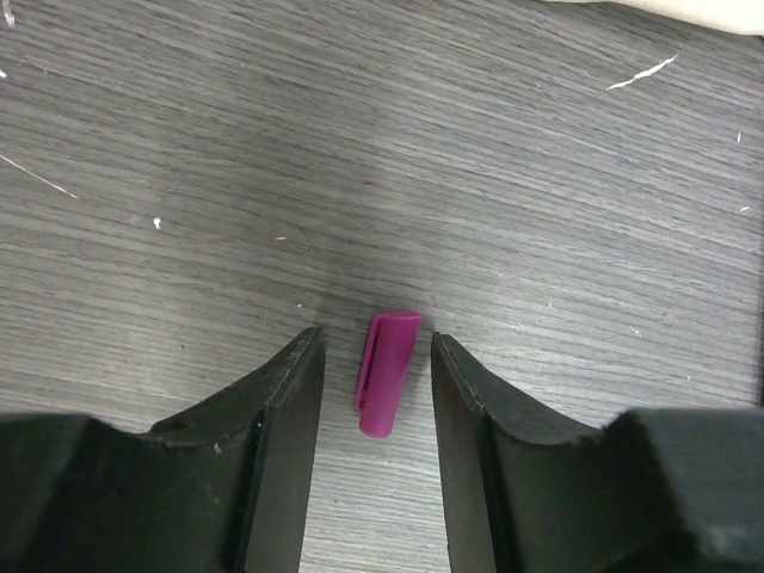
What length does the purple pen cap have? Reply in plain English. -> It comes to about 0.042 m.
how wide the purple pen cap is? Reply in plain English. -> I'd put it at 0.014 m.
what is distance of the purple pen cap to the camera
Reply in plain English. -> Around 0.146 m.
